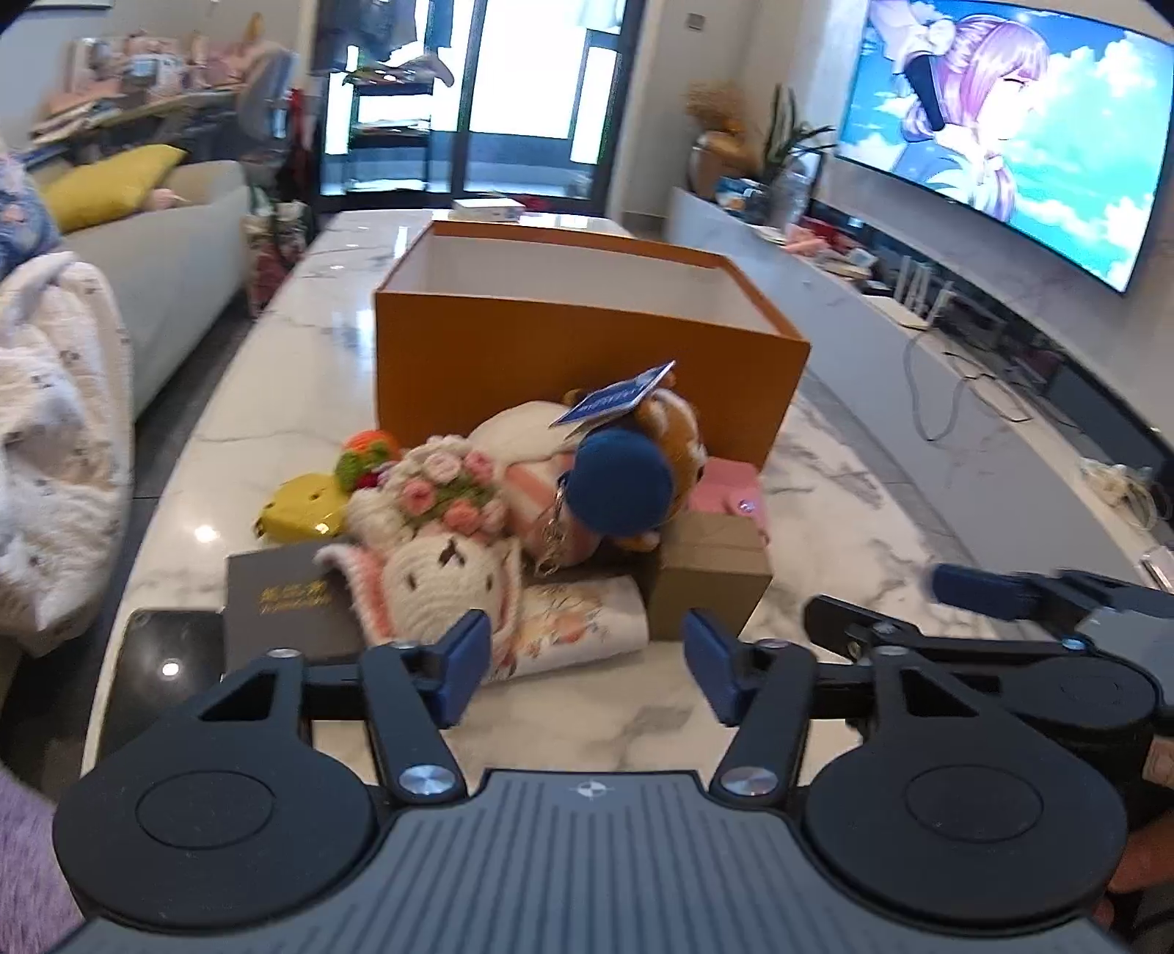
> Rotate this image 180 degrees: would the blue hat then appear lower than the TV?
No
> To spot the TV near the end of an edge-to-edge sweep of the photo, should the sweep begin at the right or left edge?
Left
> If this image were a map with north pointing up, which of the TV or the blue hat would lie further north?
The TV
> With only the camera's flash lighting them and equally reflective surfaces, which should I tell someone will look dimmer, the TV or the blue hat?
The TV
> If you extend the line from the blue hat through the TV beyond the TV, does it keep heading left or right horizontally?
Right
